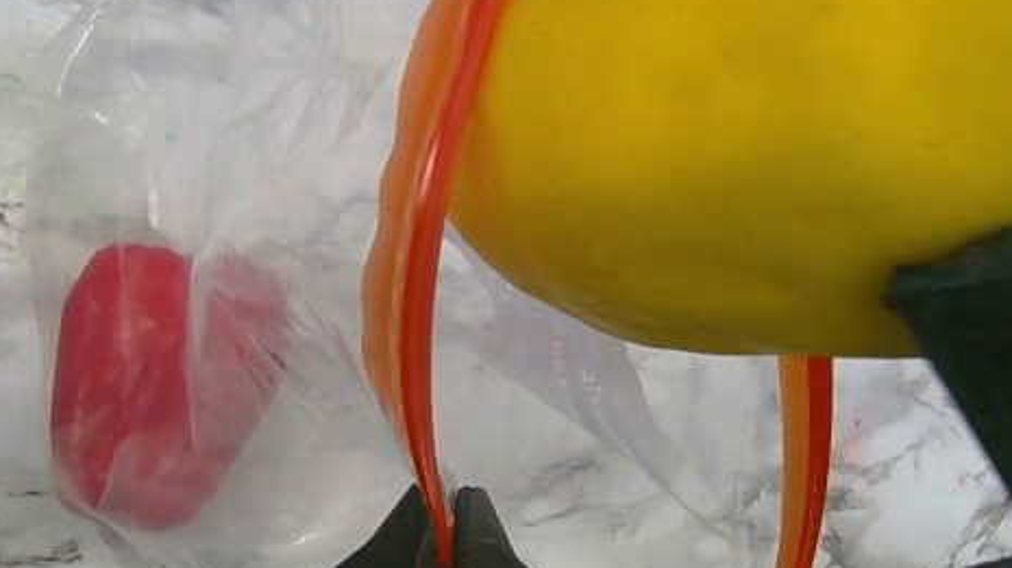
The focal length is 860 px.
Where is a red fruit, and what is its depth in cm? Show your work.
Pixel: (162, 388)
Edge pixels: (55, 374), (269, 404)
Size in the image = √((269 − 55)² + (404 − 374)²) = 216 px
Real size ≈ 7.2 cm
Depth = focal length × real size ÷ size in the image = 860 × 7.2 ÷ 216 = 28.7 cm
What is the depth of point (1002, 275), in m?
0.065
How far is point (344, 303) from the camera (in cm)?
31.7
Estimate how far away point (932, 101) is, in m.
0.067
